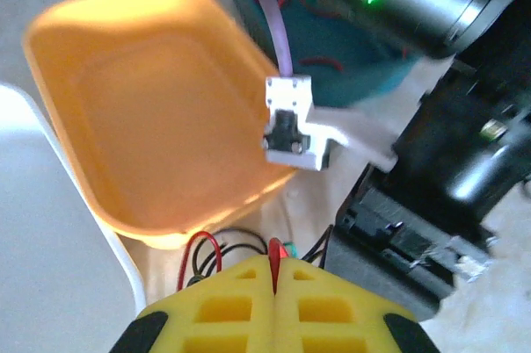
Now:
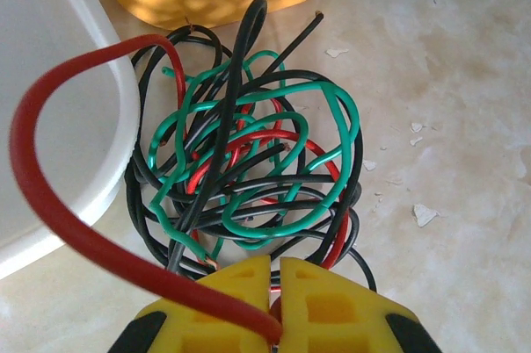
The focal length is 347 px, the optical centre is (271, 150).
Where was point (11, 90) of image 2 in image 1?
[72, 280]
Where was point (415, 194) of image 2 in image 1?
hidden
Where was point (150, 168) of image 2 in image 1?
hidden
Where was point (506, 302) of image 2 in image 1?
out of view
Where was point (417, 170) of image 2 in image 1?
hidden
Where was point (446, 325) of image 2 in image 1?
out of view
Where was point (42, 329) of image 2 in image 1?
out of view
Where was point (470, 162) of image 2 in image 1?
hidden
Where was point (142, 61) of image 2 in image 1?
hidden
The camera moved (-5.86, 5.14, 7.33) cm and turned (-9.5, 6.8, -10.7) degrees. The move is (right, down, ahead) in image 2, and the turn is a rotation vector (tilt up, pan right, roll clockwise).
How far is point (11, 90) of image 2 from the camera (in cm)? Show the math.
Match in image 1: (72, 280)
Lens distortion: small
With the camera's turn undone = (72, 280) rotated by (9.5, -6.8, 10.7) degrees = (6, 182)
Shift in y = 182 - 90 = 92 px
Pixels from centre = 182 - 150 = 32 px
Depth = (focal length · move down - pixels from centre · move ahead) / shift = (347 · 5.14 - 32 · 7.33) / 92 = (1783.58 - 234.56) / 92 = 1549.02 / 92 = 16.8 cm
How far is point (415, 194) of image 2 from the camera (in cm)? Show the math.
Match in image 1: hidden, so can't triangulate
Depth by eye ≈ 20.5 cm
